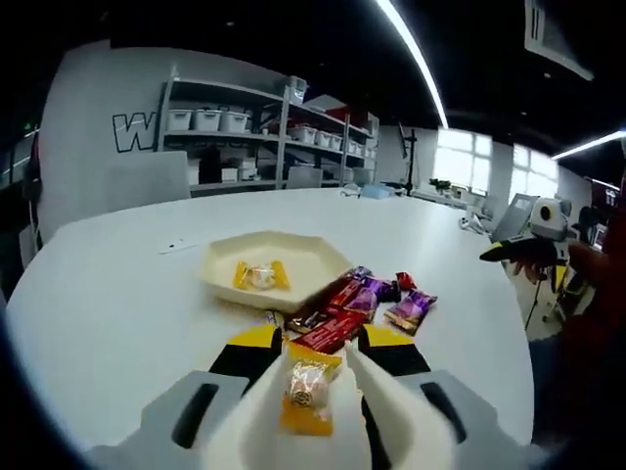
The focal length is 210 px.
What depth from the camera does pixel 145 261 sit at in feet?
0.880

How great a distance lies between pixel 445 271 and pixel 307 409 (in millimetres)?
355

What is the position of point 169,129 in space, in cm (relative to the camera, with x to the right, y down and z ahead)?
(-136.8, -98.3, 136.1)

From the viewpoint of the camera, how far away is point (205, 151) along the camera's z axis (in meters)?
2.072

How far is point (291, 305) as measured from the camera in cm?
18.9

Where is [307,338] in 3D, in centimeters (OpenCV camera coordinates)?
(-0.9, 9.0, 16.6)

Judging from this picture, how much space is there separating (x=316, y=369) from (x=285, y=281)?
0.139 m

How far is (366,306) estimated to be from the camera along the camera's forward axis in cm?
21.8

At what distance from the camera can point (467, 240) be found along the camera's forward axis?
0.565m

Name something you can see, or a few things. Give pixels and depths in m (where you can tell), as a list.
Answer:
- tray [222,264]: 0.290 m
- yellow candy [306,395]: 0.106 m
- table [108,304]

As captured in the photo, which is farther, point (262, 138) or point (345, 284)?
point (262, 138)

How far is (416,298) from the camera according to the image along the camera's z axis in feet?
0.744

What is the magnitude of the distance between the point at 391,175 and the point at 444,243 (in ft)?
15.833

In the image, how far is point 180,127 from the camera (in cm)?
144.3

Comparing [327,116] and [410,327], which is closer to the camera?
[410,327]

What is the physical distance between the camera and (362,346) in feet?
0.277

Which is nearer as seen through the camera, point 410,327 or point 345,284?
point 410,327

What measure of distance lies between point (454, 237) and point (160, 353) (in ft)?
2.527
